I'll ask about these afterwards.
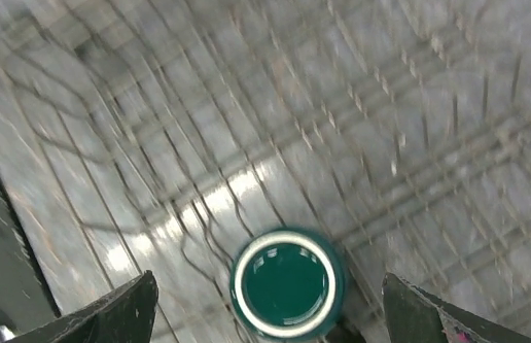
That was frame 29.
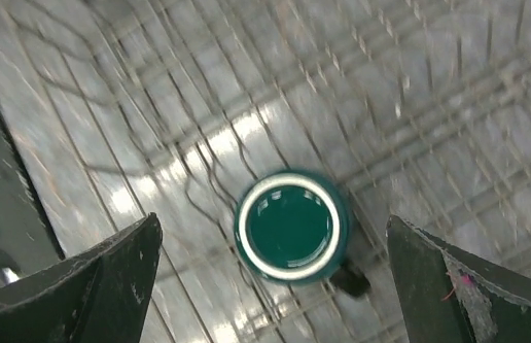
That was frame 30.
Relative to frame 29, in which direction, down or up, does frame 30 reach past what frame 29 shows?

down

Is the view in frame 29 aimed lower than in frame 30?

no

